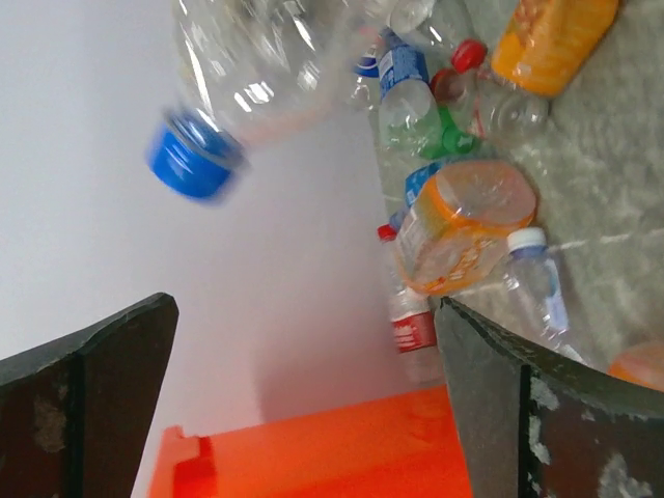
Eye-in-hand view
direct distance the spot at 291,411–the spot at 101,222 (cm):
39.0
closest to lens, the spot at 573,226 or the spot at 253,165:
spot at 573,226
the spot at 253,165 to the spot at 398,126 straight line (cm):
27.0
